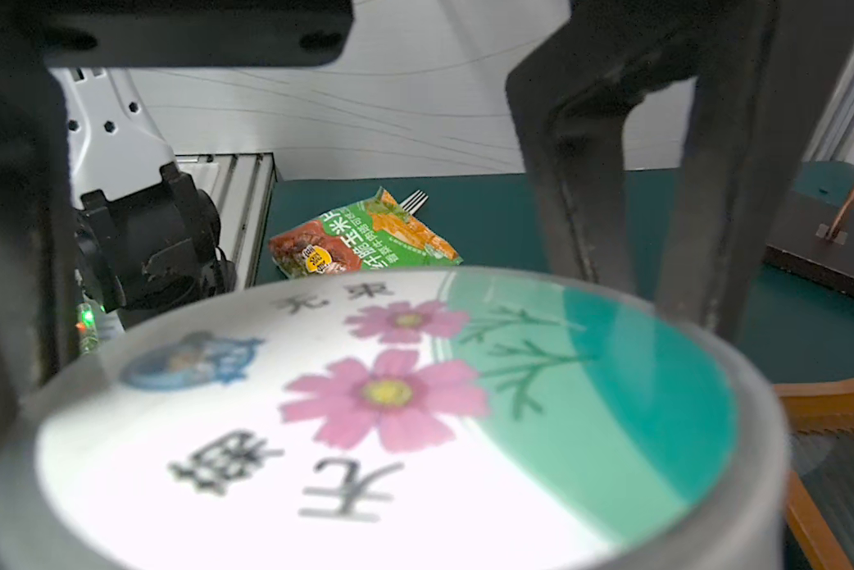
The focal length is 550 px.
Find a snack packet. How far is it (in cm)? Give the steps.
Position in the image: (369, 234)
Endpoints: (270, 239), (426, 226)
Size in pixels = sqrt((426 - 270)**2 + (239 - 226)**2) = 157 px
Physical size ~ 16.0 cm
Distance = focal length * physical size / size in pixels = 550 * 16.0 / 157 = 56.1 cm
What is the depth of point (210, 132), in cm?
67.0
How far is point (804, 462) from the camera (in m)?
0.394
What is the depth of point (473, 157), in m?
0.679
